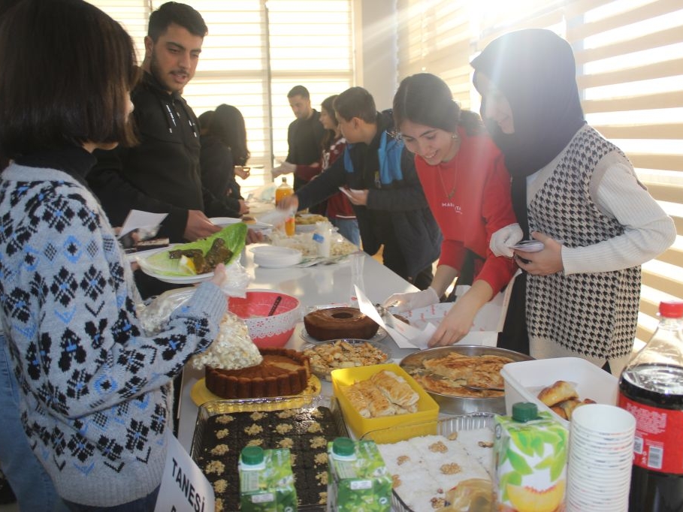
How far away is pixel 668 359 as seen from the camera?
763 mm

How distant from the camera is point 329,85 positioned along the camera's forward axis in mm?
6887

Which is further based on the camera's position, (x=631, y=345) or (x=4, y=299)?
(x=631, y=345)

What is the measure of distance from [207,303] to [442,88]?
1.22 m

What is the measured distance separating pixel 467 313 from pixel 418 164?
32.4 inches

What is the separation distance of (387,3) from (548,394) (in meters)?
6.26

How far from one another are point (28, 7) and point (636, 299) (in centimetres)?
157

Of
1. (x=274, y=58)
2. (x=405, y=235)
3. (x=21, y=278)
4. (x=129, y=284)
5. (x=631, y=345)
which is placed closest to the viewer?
(x=21, y=278)

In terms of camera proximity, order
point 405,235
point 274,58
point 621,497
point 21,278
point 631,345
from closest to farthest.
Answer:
point 621,497 → point 21,278 → point 631,345 → point 405,235 → point 274,58

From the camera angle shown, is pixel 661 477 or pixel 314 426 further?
pixel 314 426

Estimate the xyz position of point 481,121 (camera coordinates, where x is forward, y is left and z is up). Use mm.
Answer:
(2038, -489, 472)

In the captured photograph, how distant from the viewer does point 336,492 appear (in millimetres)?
686

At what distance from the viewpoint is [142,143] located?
2450mm

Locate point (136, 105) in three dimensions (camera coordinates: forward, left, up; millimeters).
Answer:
(2422, 843, 619)

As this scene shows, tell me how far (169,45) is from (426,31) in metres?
3.76

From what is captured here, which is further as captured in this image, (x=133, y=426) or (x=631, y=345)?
(x=631, y=345)

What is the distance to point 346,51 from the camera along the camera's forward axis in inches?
271

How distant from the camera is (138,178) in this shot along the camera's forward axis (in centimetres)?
249

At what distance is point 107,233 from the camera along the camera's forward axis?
93 centimetres

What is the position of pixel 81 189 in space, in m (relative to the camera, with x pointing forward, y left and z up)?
(0.91, 0.40, 0.10)

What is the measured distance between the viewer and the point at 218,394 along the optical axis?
4.35 feet

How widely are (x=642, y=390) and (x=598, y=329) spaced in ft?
3.14

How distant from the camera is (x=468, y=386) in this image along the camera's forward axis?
4.09 feet
